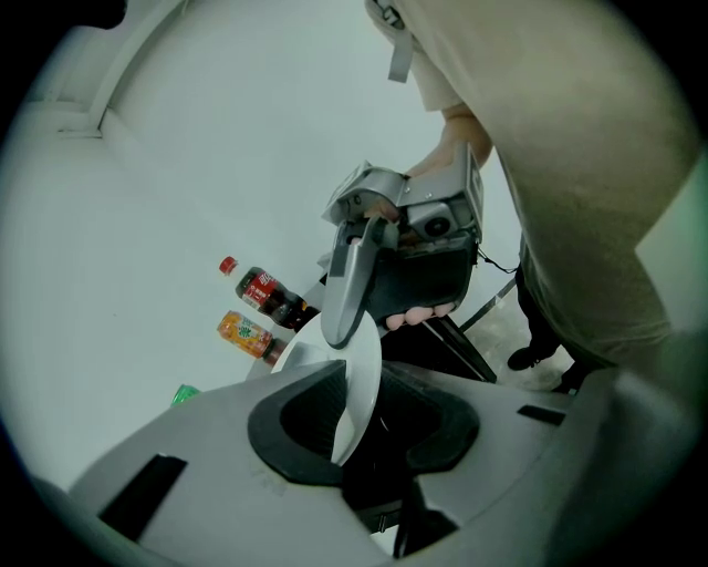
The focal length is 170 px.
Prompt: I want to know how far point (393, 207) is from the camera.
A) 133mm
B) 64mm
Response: A

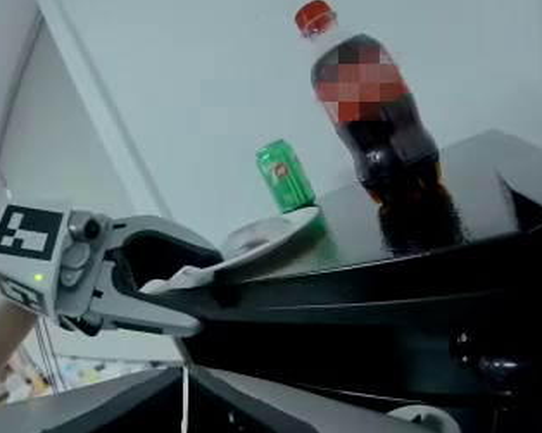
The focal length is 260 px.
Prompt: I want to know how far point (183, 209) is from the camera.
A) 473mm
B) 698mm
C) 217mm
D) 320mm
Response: B

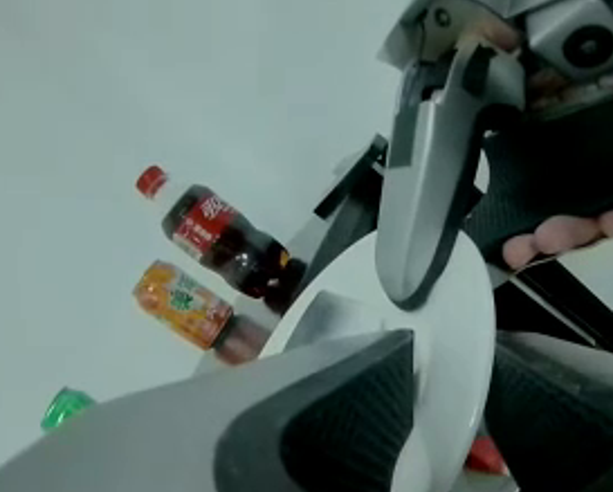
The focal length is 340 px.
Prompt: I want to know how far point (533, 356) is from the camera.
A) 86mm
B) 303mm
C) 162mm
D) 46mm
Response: A

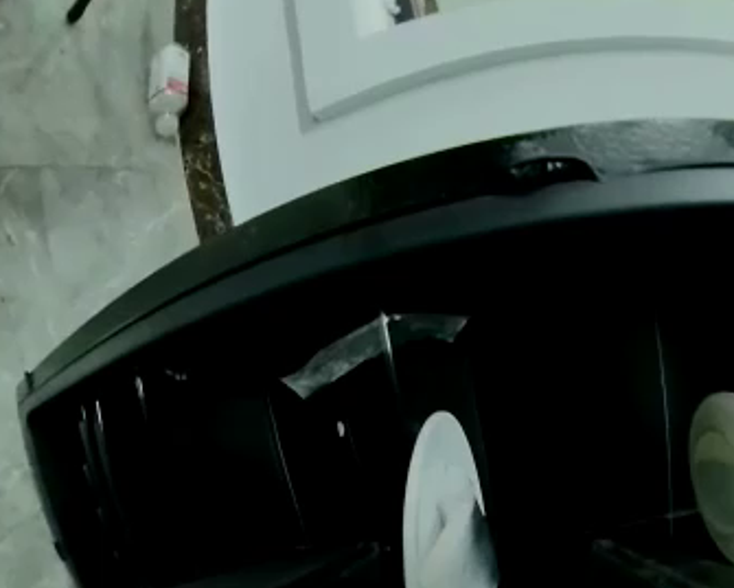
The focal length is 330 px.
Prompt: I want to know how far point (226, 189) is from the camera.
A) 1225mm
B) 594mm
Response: B

